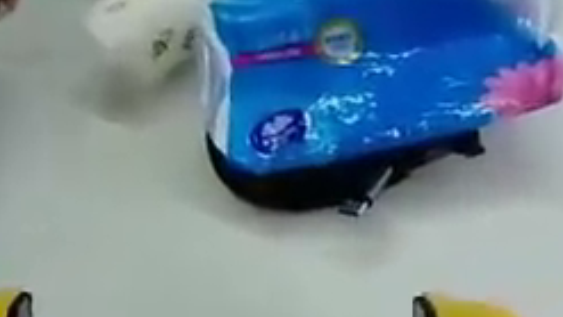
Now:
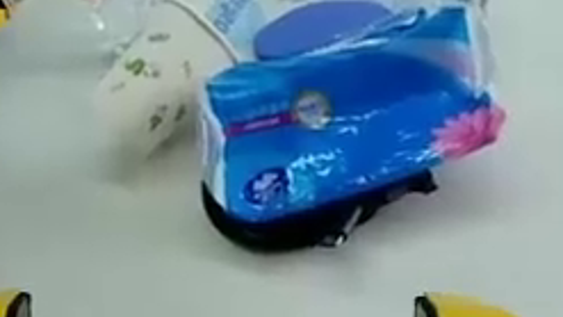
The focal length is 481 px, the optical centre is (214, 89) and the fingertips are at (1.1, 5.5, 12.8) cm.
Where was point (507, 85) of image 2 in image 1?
out of view
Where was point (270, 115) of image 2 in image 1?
[288, 44]
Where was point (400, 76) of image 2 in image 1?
[448, 10]
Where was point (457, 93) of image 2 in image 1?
[516, 38]
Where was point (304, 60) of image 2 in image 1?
out of view
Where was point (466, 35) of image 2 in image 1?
out of view
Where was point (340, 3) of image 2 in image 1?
out of view
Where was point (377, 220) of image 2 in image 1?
[409, 183]
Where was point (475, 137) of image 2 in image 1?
[536, 94]
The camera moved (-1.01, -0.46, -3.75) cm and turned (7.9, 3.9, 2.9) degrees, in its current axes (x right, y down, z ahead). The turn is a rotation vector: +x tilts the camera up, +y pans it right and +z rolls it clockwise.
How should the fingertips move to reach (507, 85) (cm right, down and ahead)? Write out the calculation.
In image 1: out of view, so can't triangulate
Depth by eye ≈ 24.2 cm
Right of the camera ≈ 17.0 cm
Down from the camera ≈ -0.2 cm
Offset = (right, down, depth) - fingertips = (17.0, -0.2, 24.2) - (1.1, 5.5, 12.8) = (15.9, -5.7, 11.4) cm
Between the fingers? no
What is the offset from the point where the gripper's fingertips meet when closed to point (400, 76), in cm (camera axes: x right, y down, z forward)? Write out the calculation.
In image 1: (448, 10)
Lens distortion: too large to triangulate
Depth by eye ≈ 21.1 cm
Right of the camera ≈ 8.6 cm
Down from the camera ≈ -0.6 cm
Offset = (right, down, depth) - fingertips = (8.6, -0.6, 21.1) - (1.1, 5.5, 12.8) = (7.5, -6.1, 8.3) cm
Between the fingers? no
